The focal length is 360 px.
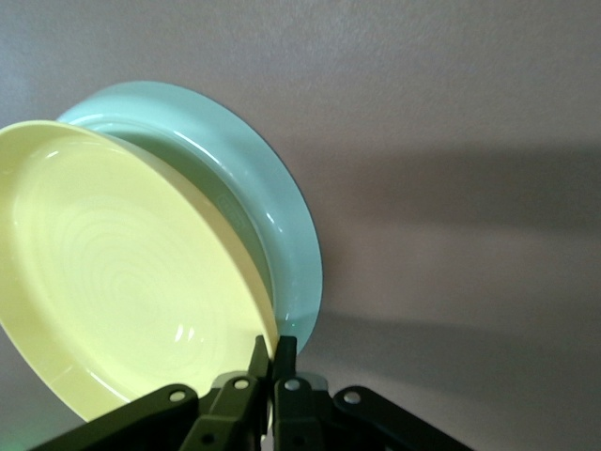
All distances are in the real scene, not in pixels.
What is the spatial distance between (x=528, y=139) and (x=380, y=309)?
92mm

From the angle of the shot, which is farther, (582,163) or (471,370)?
(471,370)

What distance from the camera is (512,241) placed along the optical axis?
0.141 meters

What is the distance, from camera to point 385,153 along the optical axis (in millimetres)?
147

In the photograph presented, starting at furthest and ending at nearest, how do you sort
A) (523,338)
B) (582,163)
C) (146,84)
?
(146,84), (523,338), (582,163)

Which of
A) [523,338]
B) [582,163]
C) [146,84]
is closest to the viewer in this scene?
[582,163]

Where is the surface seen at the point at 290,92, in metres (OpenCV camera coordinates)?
(-0.005, -0.056, 0.152)

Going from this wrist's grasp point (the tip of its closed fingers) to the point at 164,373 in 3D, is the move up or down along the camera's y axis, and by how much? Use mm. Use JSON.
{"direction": "down", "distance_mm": 21}

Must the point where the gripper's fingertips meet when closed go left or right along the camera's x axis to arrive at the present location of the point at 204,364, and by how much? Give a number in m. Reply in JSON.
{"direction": "left", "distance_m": 0.040}

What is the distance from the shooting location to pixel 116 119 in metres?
0.174

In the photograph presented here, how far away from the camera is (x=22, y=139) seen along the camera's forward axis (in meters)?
0.153

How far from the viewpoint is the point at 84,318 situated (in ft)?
0.687

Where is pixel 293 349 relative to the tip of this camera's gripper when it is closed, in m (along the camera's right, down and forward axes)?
(0.007, -0.011, -0.018)

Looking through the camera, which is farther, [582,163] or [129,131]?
[129,131]

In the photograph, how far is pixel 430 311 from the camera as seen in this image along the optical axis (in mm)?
162

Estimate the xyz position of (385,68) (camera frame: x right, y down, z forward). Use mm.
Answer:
(31, -60, 137)

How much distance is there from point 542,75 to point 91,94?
7.95 inches

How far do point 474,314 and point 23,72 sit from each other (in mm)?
261

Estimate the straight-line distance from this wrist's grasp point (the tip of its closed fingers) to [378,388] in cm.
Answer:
5.8

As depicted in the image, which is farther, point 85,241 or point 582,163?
point 85,241

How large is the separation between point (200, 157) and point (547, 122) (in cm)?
13.7

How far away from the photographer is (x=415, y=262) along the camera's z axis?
0.157 m

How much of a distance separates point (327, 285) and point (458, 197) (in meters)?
0.071

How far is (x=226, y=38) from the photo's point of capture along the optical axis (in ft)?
0.503

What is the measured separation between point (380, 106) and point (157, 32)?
0.107 meters

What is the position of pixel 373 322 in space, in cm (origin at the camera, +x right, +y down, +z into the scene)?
(3.4, 4.6, 17.4)

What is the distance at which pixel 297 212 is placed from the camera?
0.165m
